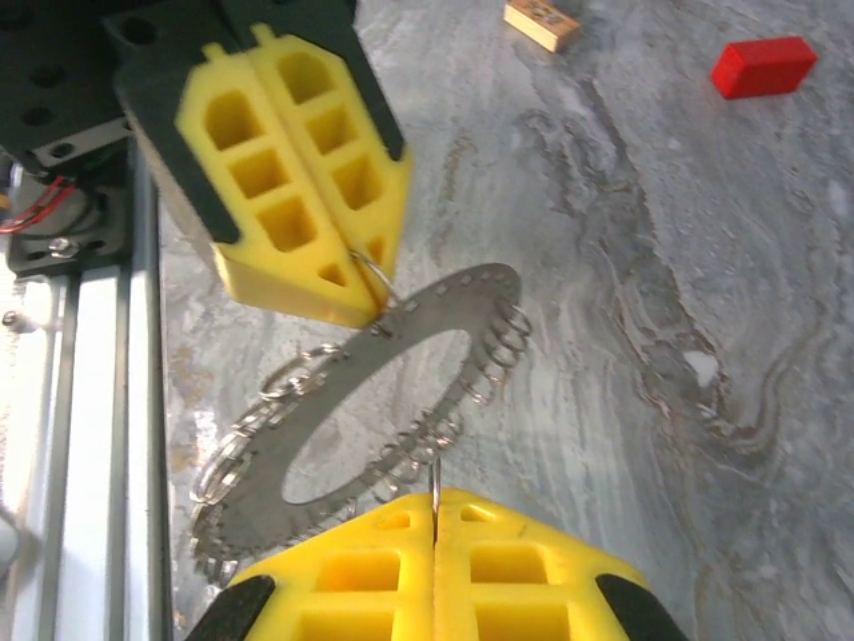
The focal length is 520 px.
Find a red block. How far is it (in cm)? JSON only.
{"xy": [754, 67], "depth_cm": 38.3}
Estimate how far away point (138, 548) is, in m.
0.24
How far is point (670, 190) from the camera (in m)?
0.36
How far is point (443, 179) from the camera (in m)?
0.36
